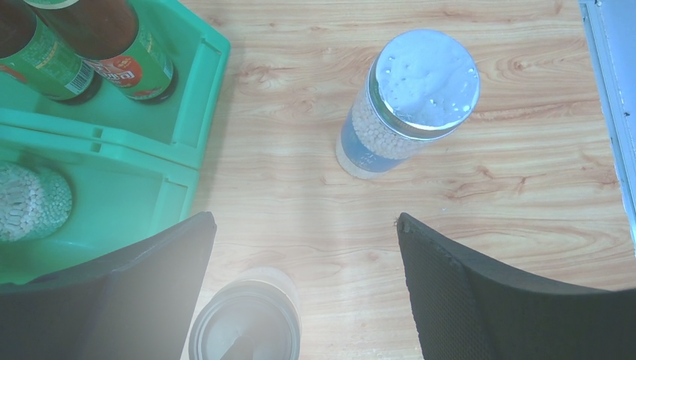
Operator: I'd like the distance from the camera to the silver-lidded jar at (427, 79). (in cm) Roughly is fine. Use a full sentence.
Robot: The silver-lidded jar at (427, 79) appears at a camera distance of 17 cm.
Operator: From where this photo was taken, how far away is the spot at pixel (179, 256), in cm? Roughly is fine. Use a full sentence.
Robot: The camera depth at the spot at pixel (179, 256) is 11 cm.
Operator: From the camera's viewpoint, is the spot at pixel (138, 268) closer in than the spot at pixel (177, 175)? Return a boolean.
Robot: True
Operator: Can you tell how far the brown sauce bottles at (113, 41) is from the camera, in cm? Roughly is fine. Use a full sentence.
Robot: The distance from the camera to the brown sauce bottles at (113, 41) comes out to 21 cm.
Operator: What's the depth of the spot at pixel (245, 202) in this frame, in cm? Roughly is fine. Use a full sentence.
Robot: From the lens, the spot at pixel (245, 202) is about 30 cm away.
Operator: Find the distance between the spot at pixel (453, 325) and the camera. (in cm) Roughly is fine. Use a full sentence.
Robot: The distance between the lens and the spot at pixel (453, 325) is 9 cm.
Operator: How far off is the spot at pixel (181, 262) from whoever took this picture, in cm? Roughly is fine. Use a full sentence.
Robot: The distance between the lens and the spot at pixel (181, 262) is 12 cm.
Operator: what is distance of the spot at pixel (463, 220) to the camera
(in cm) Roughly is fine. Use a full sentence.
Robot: The camera is separated from the spot at pixel (463, 220) by 31 cm.
